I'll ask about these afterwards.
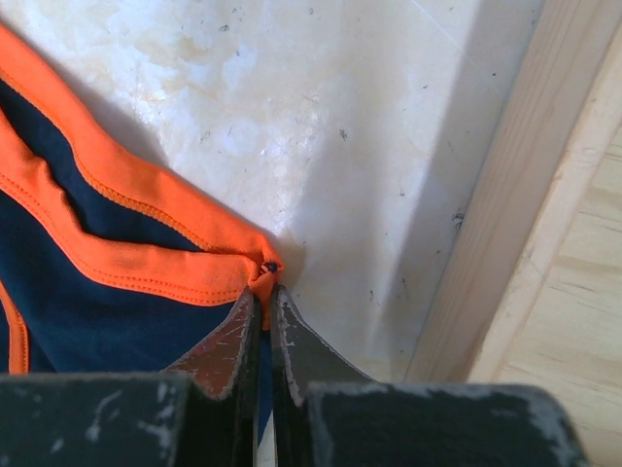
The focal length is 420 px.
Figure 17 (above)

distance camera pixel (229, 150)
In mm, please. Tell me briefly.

Depth: 137mm.

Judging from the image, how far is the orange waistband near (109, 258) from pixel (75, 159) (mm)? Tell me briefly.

About 37mm apart.

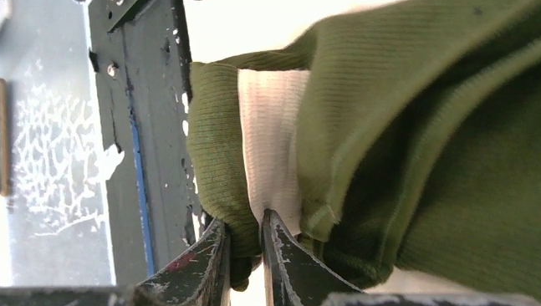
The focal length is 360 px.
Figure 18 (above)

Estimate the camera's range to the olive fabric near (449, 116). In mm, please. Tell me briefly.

Looks like 105mm.

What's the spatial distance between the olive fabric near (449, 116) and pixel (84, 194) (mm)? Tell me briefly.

About 308mm.

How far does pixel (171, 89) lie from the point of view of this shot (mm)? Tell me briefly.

I'd estimate 233mm.

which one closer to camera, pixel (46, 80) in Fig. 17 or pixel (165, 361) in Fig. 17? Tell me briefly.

Pixel (46, 80) in Fig. 17 sits closer.

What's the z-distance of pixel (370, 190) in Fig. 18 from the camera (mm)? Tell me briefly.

I'd say 125mm.

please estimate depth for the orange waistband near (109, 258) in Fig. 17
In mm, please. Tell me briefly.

It's roughly 146mm from the lens.

